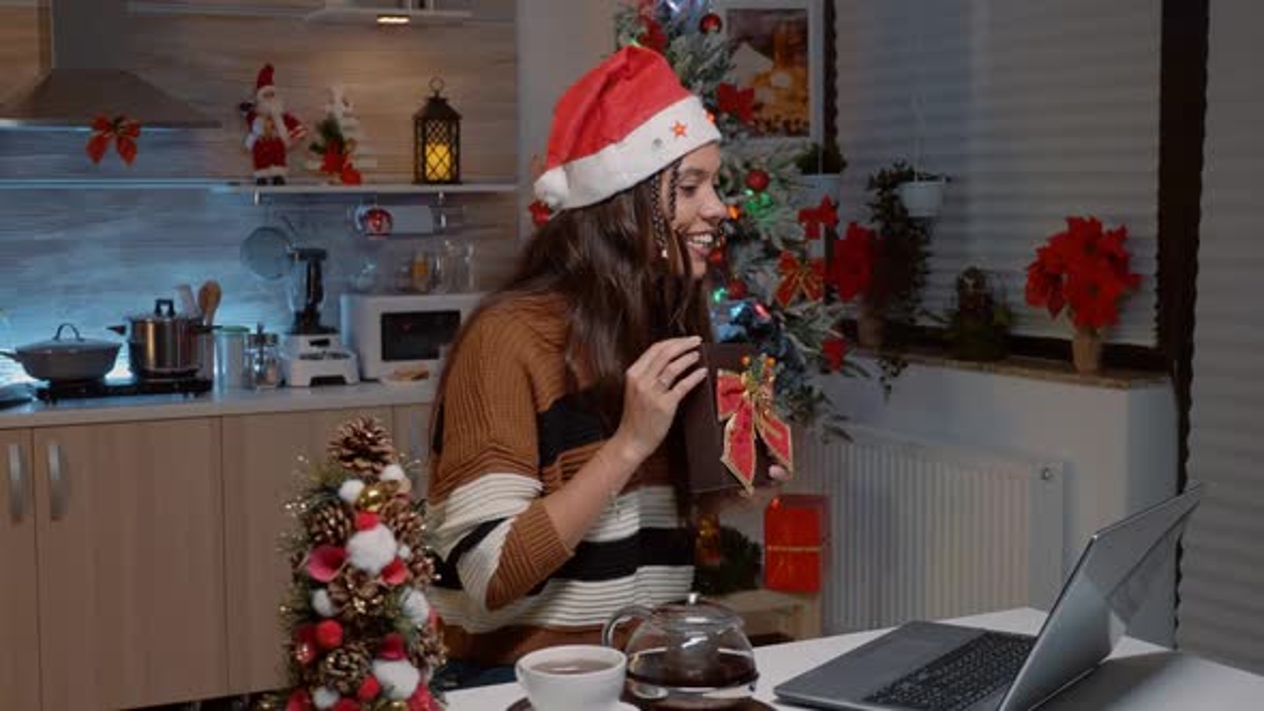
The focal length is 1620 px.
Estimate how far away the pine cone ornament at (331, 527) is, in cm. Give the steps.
Opposite edges: (301, 523), (354, 523)
Physical span ≈ 3.9 cm
Span in the image = 354 - 301 = 53 px
Distance = focal length * physical span / span in the image = 1620 * 3.9 / 53 = 119.2 cm
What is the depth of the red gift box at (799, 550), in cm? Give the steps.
Opposite edges: (796, 494), (796, 594)
Physical span ≈ 26.8 cm
Span in the image = 594 - 494 = 100 px
Distance = focal length * physical span / span in the image = 1620 * 26.8 / 100 = 434.2 cm
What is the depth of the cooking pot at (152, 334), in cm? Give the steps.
Opposite edges: (109, 329), (207, 329)
Physical span ≈ 26.3 cm
Span in the image = 207 - 109 = 98 px
Distance = focal length * physical span / span in the image = 1620 * 26.3 / 98 = 434.8 cm
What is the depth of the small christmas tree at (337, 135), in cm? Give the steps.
Opposite edges: (332, 87), (350, 185)
Physical span ≈ 29.0 cm
Span in the image = sqrt((350 - 332)^2 + (185 - 87)^2) = 100 px
Distance = focal length * physical span / span in the image = 1620 * 29.0 / 100 = 469.8 cm
